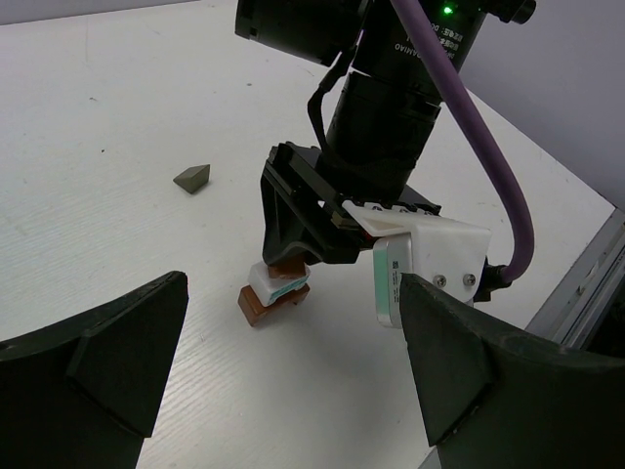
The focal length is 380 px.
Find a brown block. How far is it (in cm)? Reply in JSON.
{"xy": [291, 269], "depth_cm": 31.6}
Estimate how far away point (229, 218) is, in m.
0.420
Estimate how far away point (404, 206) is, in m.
0.222
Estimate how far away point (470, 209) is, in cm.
52.7
